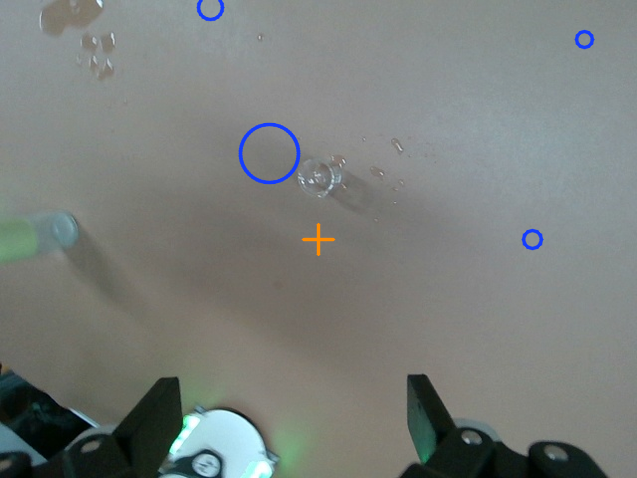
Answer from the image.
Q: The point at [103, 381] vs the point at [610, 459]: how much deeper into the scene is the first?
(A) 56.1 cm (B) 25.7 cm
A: (B) 25.7 cm
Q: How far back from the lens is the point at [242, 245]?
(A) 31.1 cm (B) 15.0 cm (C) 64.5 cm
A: (C) 64.5 cm
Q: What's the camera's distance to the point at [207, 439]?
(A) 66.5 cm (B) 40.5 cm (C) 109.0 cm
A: (A) 66.5 cm
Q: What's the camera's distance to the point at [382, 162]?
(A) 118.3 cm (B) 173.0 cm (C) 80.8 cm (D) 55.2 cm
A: (D) 55.2 cm
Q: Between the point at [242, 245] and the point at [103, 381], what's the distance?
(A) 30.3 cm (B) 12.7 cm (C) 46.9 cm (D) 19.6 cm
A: (C) 46.9 cm
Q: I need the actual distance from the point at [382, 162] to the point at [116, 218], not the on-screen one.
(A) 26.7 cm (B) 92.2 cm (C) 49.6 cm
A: (C) 49.6 cm
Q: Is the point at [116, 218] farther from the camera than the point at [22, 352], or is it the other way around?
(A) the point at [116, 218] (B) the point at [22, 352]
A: (B) the point at [22, 352]
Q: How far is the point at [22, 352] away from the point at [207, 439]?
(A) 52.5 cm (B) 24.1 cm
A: (A) 52.5 cm
